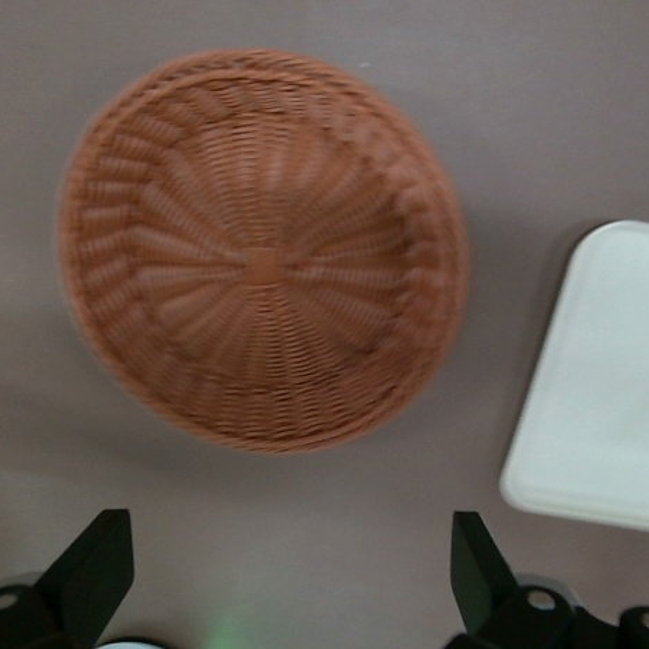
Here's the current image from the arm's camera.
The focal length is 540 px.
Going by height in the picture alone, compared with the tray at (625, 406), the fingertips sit lower.
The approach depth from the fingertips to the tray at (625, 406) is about 28.7 cm.
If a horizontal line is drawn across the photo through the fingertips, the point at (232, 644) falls below it.
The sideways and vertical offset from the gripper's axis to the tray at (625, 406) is 25.8 cm right and 5.0 cm down.
